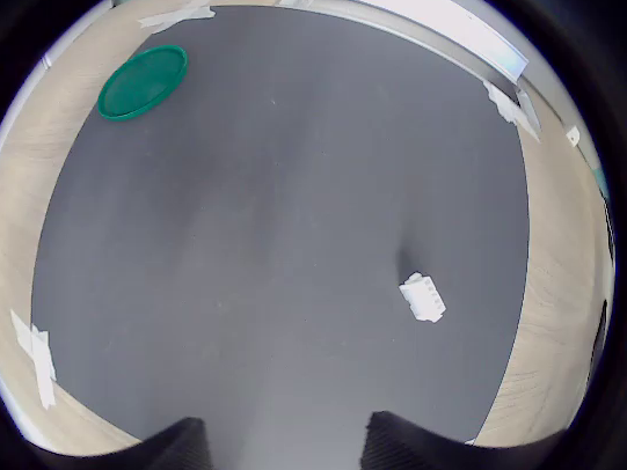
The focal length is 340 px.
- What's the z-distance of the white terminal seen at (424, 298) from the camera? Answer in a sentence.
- I'd say 6.6 inches.
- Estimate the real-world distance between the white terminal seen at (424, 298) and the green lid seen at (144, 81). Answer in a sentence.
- I get 10.0 inches.
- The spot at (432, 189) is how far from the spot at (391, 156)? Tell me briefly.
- Best guess: 1.4 inches.
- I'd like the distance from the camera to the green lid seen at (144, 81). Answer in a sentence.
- The camera is 7.6 inches from the green lid seen at (144, 81).
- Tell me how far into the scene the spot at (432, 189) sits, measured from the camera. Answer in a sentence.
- The spot at (432, 189) sits about 8.0 inches away.
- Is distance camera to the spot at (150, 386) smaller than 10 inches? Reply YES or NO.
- YES
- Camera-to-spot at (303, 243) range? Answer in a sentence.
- It's 7.3 inches away.
